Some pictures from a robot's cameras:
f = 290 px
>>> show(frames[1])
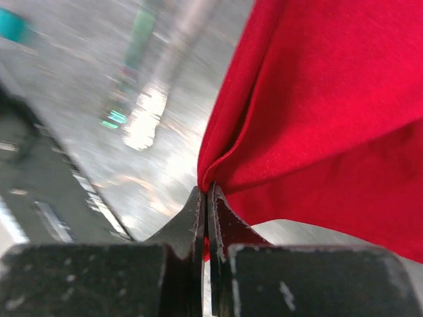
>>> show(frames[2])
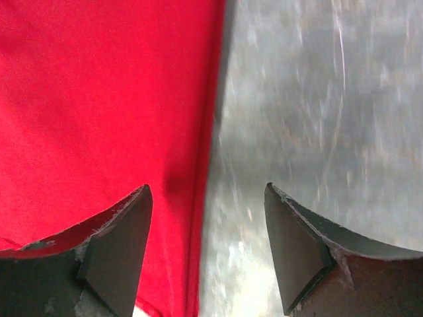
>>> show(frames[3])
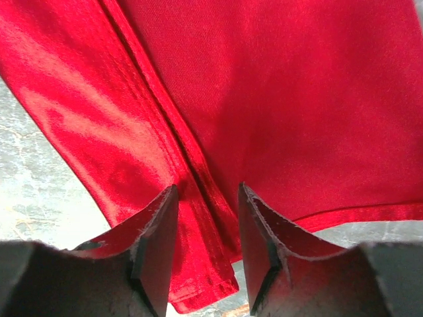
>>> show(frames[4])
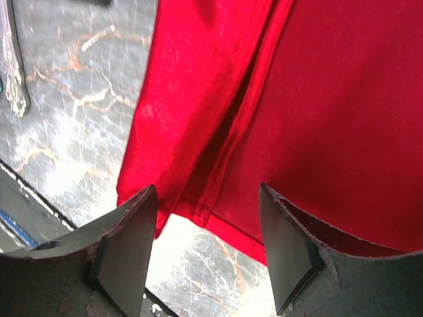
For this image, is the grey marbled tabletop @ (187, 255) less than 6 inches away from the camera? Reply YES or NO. NO
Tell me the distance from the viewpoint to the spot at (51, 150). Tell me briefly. Approximately 9.3 inches.
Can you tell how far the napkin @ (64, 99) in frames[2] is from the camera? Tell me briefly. Roughly 7.0 inches from the viewpoint.
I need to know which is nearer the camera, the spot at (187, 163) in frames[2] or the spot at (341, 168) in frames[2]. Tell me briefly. The spot at (341, 168) in frames[2], I think.
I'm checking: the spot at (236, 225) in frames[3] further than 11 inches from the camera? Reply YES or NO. NO
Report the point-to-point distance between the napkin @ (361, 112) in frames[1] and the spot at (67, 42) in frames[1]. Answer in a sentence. The distance is about 11.7 inches.
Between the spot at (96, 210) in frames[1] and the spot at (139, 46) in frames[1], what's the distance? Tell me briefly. Estimated: 6.9 inches.
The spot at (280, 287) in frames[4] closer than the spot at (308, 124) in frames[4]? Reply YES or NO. YES
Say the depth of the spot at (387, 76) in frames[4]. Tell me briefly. Close to 4.5 inches.
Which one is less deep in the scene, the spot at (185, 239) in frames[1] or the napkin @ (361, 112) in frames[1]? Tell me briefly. Should be the spot at (185, 239) in frames[1].
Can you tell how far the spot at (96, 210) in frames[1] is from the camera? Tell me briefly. Close to 11.9 inches.
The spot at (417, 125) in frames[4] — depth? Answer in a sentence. It's 4.5 inches away.
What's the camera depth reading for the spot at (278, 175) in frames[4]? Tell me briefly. Roughly 5.8 inches.
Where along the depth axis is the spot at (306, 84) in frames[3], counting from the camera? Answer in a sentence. Its depth is about 5.3 inches.
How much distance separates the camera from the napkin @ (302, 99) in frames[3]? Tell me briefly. 5.4 inches.
